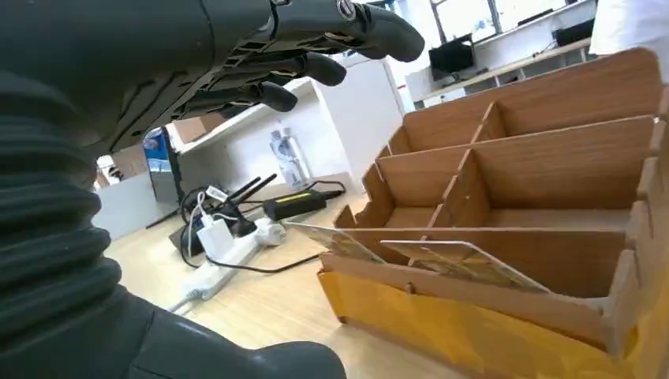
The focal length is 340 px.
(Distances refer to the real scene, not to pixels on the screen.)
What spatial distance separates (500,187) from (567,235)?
8.6cm

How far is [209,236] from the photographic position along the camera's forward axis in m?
0.47

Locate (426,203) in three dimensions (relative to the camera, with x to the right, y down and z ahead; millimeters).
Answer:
(73, 10, 288)

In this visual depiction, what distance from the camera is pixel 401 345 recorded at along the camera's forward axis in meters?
0.23

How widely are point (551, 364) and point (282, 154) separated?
86.6 centimetres

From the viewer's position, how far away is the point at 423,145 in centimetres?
31.8

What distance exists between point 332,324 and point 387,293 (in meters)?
0.09

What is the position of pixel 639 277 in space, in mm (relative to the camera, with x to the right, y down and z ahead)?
(116, 33, 130)

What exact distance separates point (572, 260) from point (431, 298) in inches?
2.76

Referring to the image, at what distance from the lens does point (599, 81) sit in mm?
202

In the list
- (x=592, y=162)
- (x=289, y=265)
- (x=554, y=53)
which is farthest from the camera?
(x=554, y=53)

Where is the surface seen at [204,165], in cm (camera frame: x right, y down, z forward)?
(-55.9, -10.7, 138.9)

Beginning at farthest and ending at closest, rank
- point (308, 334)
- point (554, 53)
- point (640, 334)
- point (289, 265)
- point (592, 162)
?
point (554, 53) > point (289, 265) > point (308, 334) > point (592, 162) > point (640, 334)

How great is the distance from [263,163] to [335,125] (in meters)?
0.57

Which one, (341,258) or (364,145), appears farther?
(364,145)

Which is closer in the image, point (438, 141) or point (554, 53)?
point (438, 141)

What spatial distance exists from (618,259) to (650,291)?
18mm

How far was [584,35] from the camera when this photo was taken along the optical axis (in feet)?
5.73

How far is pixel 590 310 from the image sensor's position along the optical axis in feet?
0.40

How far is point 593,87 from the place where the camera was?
0.674 feet

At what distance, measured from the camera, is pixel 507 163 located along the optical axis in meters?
0.22

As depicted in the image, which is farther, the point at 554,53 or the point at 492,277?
the point at 554,53

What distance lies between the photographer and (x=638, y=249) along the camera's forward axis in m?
0.13
